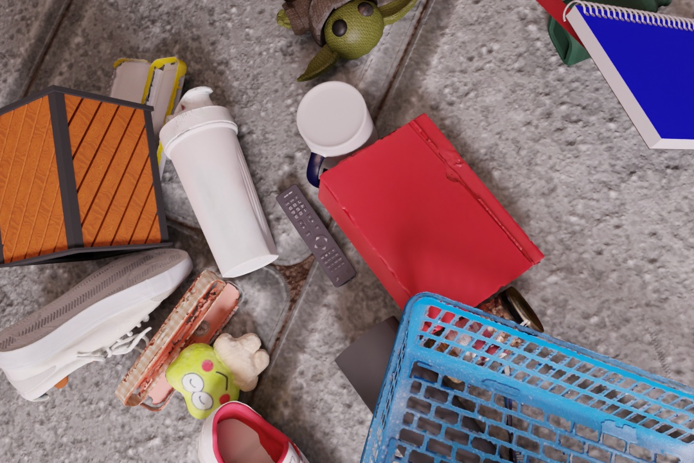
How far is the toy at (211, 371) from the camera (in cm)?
68.9
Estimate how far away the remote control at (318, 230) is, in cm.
71.3
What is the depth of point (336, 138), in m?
0.65
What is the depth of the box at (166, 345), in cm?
70.2
